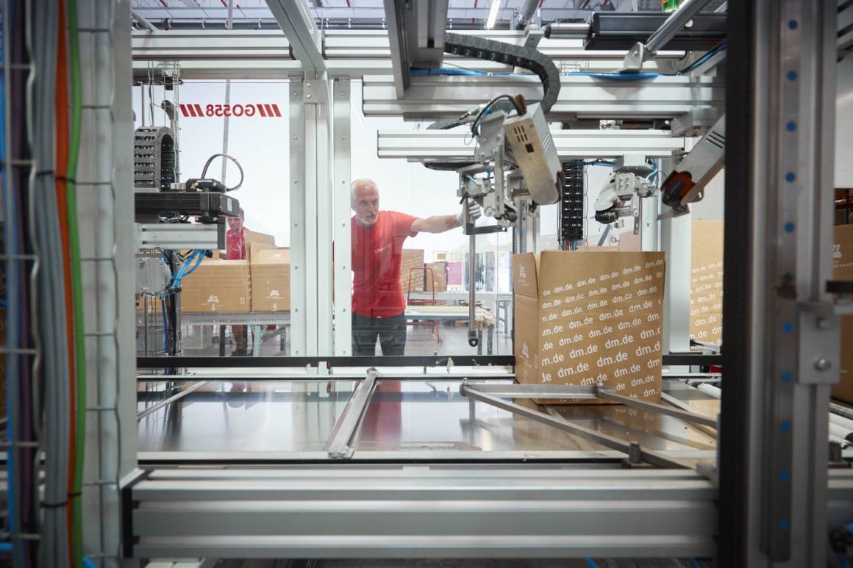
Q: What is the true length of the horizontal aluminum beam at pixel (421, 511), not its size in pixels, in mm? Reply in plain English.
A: The length of the horizontal aluminum beam at pixel (421, 511) is about 1363 mm.
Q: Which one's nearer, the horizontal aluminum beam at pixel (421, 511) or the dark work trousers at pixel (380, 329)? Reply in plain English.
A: Comparing the horizontal aluminum beam at pixel (421, 511) and the dark work trousers at pixel (380, 329), the smaller distance from the camera belongs to the horizontal aluminum beam.
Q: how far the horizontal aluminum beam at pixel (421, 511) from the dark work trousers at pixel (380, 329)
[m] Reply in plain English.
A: The vector from the horizontal aluminum beam at pixel (421, 511) to the dark work trousers at pixel (380, 329) has a length of 1.757 m.
